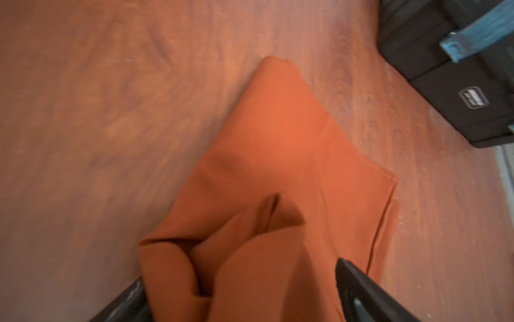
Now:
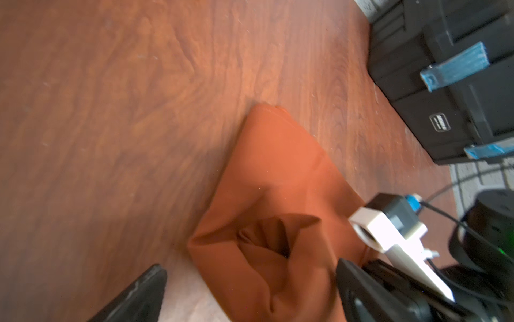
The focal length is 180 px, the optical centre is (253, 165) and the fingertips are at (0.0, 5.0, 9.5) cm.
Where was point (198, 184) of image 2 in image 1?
[176, 181]
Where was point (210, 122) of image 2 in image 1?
[189, 119]
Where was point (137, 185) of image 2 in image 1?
[110, 186]
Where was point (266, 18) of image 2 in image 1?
[251, 7]
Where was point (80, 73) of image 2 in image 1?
[53, 82]
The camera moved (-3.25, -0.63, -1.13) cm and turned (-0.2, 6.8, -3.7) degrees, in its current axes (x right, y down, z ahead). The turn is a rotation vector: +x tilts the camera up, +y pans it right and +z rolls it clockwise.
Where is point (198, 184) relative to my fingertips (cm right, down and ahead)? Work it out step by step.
In image 1: (176, 181)
Lens distortion: small
With the camera's turn undone = (176, 181) rotated by (0.2, -6.8, 3.7) degrees = (148, 175)
Parallax in x = 148 - 198 = -50 px
Pixels from centre = 148 - 253 = -105 px
Depth = (focal length · move right - pixels from centre · move ahead) / parallax = (180 · (-3.25) - (-105) · (-1.13)) / (-50) = (-585 - 118.65) / (-50) = -703.65 / (-50) = 14.1 cm
Right of the camera = (x - centre x) · depth / focal length = (198 - 253) · 14.1 / 180 = -4.3 cm
Down from the camera = (y - centre y) · depth / focal length = (184 - 165) · 14.1 / 180 = 1.5 cm
Offset = (right, down, depth) - fingertips = (-4.3, 1.5, 14.1) - (0.0, 5.0, 9.5) = (-4.3, -3.5, 4.6) cm
Between the fingers? no
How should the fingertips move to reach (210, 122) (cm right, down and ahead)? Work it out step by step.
In image 1: (189, 119)
Lens distortion: small
With the camera's turn undone = (189, 119) rotated by (0.2, -6.8, 3.7) degrees = (167, 111)
Parallax in x = 167 - 210 = -43 px
Pixels from centre = 167 - 253 = -86 px
Depth = (focal length · move right - pixels from centre · move ahead) / parallax = (180 · (-3.25) - (-86) · (-1.13)) / (-43) = (-585 - 97.18) / (-43) = -682.18 / (-43) = 15.9 cm
Right of the camera ≈ -3.8 cm
Down from the camera ≈ -3.5 cm
Offset = (right, down, depth) - fingertips = (-3.8, -3.5, 15.9) - (0.0, 5.0, 9.5) = (-3.8, -8.5, 6.4) cm
Between the fingers? no
